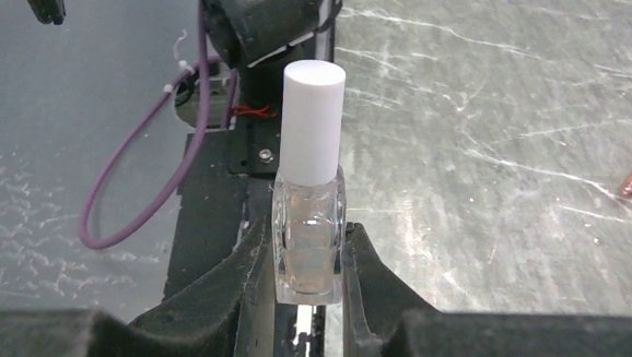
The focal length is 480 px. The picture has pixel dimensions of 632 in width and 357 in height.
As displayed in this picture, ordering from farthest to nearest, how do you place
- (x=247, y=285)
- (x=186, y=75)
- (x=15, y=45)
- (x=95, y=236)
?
(x=15, y=45)
(x=186, y=75)
(x=95, y=236)
(x=247, y=285)

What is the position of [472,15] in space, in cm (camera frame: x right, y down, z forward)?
(16.5, -17.1, 49.0)

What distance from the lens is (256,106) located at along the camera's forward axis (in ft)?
1.460

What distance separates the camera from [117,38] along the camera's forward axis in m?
0.533

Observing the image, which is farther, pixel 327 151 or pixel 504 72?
pixel 504 72

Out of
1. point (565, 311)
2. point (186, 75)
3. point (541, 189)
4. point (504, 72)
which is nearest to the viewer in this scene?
point (565, 311)

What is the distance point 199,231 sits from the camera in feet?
1.305

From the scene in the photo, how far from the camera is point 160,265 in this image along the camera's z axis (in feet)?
1.270

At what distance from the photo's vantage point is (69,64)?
1.710 feet

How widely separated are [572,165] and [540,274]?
0.104m

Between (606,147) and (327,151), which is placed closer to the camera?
(327,151)

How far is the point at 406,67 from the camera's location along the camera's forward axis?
1.526ft

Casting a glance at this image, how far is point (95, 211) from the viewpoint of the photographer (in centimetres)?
42.3

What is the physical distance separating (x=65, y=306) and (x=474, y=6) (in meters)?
0.479

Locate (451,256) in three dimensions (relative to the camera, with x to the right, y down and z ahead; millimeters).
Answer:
(104, 60, 364)

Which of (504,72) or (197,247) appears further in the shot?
(504,72)

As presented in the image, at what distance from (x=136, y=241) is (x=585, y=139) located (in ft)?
1.289

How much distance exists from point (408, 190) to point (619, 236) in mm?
165

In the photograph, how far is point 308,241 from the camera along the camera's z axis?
0.118m

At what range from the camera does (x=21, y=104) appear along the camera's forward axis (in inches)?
19.71

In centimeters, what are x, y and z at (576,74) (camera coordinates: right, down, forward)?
(24.5, -9.8, 43.5)

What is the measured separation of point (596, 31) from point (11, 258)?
0.581 meters

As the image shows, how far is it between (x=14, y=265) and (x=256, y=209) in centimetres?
20.8
